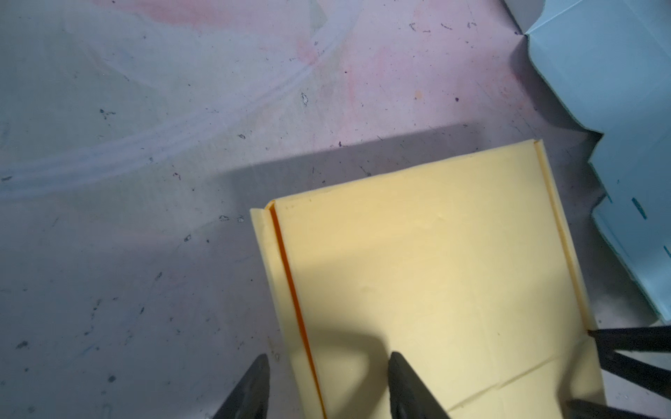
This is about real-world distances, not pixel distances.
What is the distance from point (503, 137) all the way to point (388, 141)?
9.8cm

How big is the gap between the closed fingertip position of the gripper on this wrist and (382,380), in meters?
0.024

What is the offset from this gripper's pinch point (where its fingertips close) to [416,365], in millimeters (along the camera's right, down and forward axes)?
(39, 2, 5)

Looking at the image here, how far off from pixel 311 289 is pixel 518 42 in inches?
10.52

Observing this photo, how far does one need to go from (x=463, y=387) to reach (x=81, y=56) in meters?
0.258

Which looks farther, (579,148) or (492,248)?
(579,148)

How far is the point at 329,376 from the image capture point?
0.090 metres

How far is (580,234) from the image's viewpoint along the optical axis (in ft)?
0.603

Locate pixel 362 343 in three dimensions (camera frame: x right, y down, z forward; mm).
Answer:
(14, 43, 94)

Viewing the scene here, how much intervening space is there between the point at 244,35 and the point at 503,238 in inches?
7.65

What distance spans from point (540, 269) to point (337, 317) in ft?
0.364

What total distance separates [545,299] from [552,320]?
1.0 centimetres

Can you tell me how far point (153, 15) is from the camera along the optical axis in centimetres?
14.7

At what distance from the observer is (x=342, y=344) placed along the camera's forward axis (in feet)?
0.302

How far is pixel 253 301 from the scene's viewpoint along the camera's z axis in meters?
0.132

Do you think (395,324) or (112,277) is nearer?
(395,324)

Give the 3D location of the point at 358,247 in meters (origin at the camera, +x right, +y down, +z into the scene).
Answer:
(0.013, 0.007, 0.098)

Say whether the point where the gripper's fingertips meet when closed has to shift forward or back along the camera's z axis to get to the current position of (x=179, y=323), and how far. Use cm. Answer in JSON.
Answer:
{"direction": "forward", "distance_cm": 3.0}

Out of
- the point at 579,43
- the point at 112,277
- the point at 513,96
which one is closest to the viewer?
the point at 112,277

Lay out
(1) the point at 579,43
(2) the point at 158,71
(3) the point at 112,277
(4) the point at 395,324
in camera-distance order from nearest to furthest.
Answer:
1. (4) the point at 395,324
2. (3) the point at 112,277
3. (2) the point at 158,71
4. (1) the point at 579,43

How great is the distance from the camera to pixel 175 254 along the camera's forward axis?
0.422ft

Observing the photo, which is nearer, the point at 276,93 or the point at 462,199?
the point at 462,199

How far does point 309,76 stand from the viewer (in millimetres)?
161

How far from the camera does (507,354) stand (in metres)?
0.110

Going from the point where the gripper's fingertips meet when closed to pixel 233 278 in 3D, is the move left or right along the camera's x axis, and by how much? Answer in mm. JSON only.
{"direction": "left", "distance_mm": 51}

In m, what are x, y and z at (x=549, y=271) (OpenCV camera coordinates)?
(0.116, 0.020, 0.122)

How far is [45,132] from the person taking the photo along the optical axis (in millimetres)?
126
